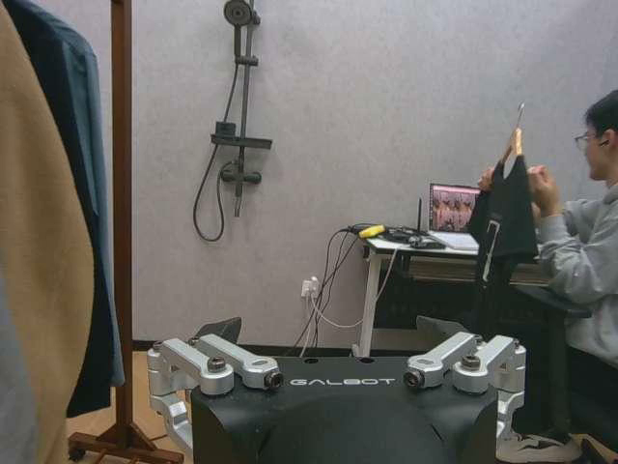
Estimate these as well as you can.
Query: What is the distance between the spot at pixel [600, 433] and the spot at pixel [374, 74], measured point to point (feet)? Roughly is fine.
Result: 5 ft
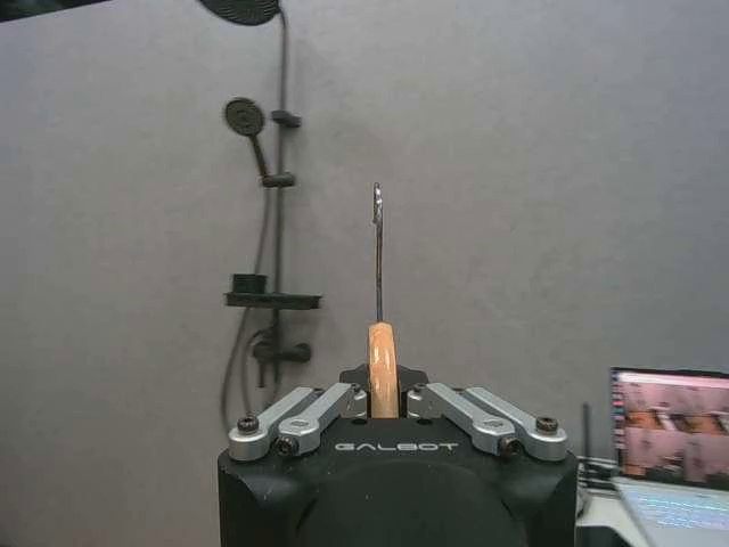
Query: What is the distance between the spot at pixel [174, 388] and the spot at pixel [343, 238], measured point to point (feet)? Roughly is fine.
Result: 3 ft
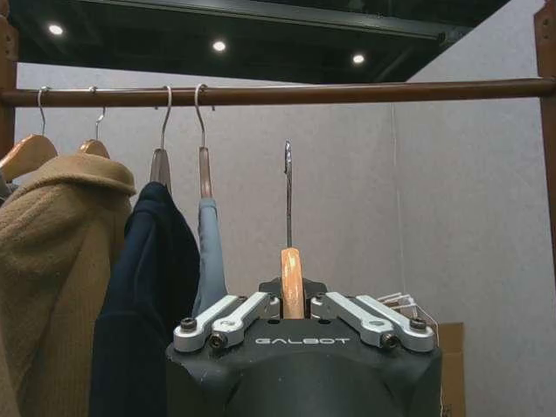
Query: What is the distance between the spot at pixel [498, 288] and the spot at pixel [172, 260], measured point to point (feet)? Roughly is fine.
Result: 4 ft
